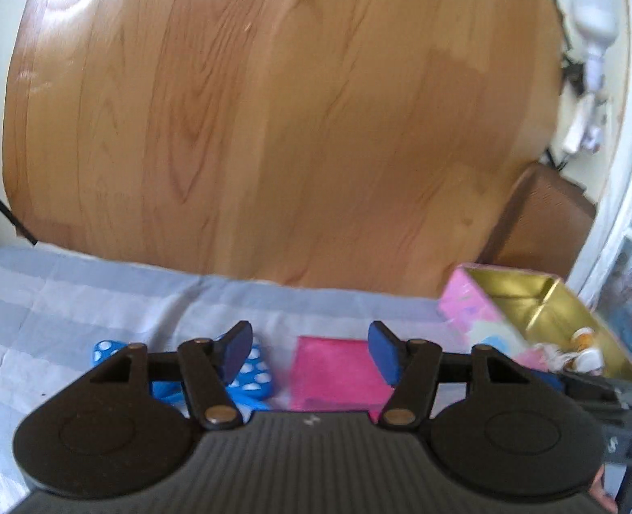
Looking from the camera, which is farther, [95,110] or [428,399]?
[95,110]

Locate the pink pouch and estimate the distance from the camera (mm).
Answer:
(333, 375), 221 mm

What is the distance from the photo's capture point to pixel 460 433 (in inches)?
2.04

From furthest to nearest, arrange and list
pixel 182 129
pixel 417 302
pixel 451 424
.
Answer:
pixel 417 302
pixel 182 129
pixel 451 424

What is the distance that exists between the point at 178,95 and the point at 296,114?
0.388 ft

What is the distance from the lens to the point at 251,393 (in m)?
0.213

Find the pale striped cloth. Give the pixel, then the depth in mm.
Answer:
(93, 288), 270 mm

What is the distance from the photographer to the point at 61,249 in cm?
29.4

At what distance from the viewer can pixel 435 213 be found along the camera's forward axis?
1.230ft

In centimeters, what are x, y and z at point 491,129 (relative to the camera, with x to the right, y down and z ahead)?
(22.6, -16.2, 31.2)

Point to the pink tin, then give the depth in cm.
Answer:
[463,308], 36.8 cm

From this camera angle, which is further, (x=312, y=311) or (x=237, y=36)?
(x=312, y=311)

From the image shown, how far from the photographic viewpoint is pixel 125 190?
27.5 cm

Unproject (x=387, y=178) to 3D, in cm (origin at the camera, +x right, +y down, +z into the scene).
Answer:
(8.2, -9.0, 32.9)

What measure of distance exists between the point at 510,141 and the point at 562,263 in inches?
13.83

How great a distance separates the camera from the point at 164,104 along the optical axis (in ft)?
0.784

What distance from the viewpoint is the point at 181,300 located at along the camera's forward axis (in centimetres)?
30.4

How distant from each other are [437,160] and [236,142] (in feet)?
0.752

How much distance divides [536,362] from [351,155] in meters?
0.294

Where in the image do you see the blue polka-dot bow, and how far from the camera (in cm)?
[255, 375], 22.8 cm

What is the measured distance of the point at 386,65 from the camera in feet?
0.833
